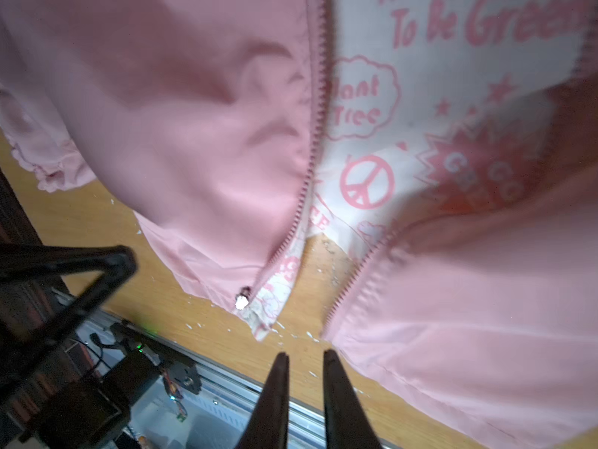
Roughly how far is the spot at (294, 302) from the spot at (225, 321) in the actual scene? (in inches) Answer in a sentence. The segment joining the spot at (294, 302) and the spot at (225, 321) has a length of 4.6 inches.
How far does the slider at (242, 301) lie from the point of view of this shot? (in inches) Answer in a sentence. The camera depth at the slider at (242, 301) is 9.5 inches.
Between the spot at (483, 101) and the gathered cuff at (42, 163), what's closest to the camera? Answer in a sentence. From the camera's viewpoint, the closer of the spot at (483, 101) and the gathered cuff at (42, 163) is the spot at (483, 101).
quick check: the spot at (446, 351) or the spot at (23, 225) closer to cam? Answer in a sentence. From the camera's viewpoint, the closer of the spot at (446, 351) and the spot at (23, 225) is the spot at (446, 351).
Estimate the camera's range to the spot at (294, 302). (in inches) Answer in a sentence. The spot at (294, 302) sits 9.3 inches from the camera.
I want to know how far the spot at (175, 122) is from the camera. (in inches) Answer in a sentence. The range from the camera to the spot at (175, 122) is 5.3 inches.
What distance separates the spot at (225, 321) from the camera? (in inches) Answer in a sentence. The distance between the lens and the spot at (225, 321) is 12.0 inches.
Tell me the distance between the slider at (242, 301) and the spot at (355, 55). (in inches) Answer in a sentence. The straight-line distance between the slider at (242, 301) and the spot at (355, 55) is 8.1 inches.
